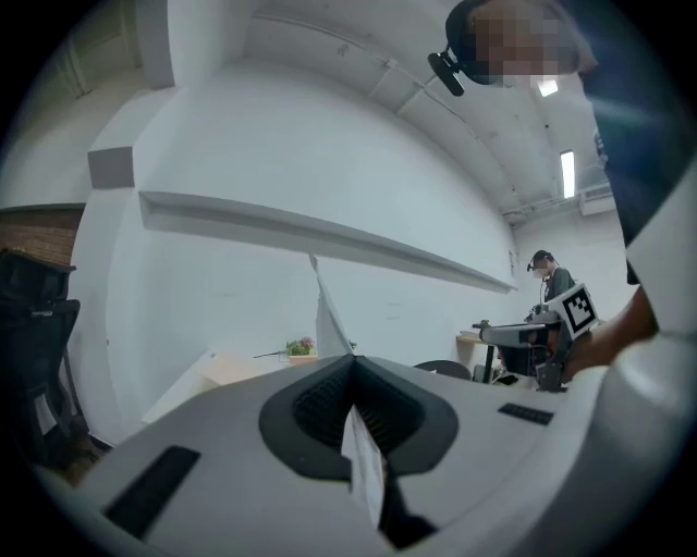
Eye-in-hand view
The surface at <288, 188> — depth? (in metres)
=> 0.767 m
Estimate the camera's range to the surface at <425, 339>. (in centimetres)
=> 134.3 cm
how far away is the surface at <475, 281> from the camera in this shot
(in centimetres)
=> 194.0 cm
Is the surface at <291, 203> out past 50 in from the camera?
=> no
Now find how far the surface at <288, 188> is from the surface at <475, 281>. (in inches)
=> 94.7 in
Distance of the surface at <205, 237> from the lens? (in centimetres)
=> 69.2 cm
